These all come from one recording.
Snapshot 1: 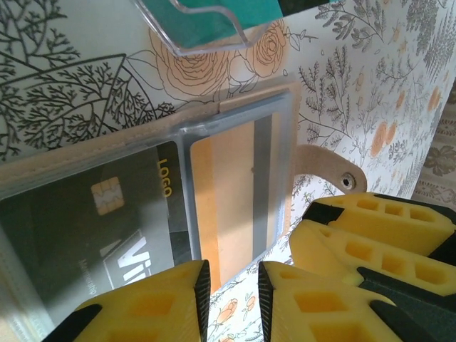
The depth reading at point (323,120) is 7.6 in.
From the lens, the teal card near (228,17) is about 2.9 in away.
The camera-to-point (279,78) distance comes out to 5.6 in.
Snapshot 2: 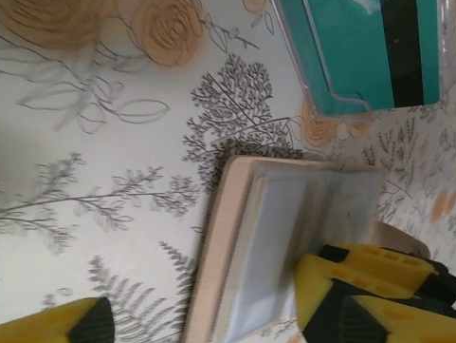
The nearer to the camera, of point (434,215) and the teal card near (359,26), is the teal card near (359,26).
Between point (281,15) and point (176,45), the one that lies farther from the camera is point (281,15).
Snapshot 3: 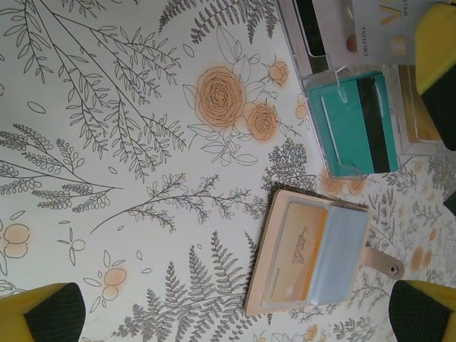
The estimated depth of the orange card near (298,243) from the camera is 10.5 in.
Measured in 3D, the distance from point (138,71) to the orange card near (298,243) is 7.3 in.
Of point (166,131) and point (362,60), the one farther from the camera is point (362,60).
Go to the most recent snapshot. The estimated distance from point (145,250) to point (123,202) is 1.4 in.
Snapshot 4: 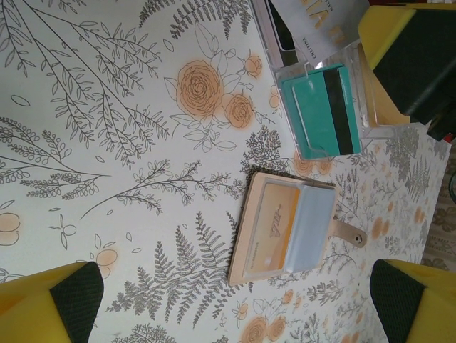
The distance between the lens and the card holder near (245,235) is 9.7 in.
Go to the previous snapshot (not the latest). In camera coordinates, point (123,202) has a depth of 7.1 in.
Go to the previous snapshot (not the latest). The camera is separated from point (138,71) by 6.9 in.
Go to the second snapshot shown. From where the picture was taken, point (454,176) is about 15.6 in away.
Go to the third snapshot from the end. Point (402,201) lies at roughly 12.5 in from the camera.
